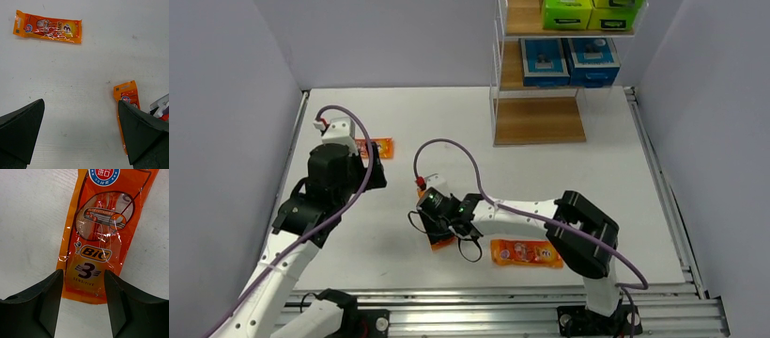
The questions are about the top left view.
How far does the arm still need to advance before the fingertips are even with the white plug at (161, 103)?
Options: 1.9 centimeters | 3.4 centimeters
3.4 centimeters
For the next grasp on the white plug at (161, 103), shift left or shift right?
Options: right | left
right
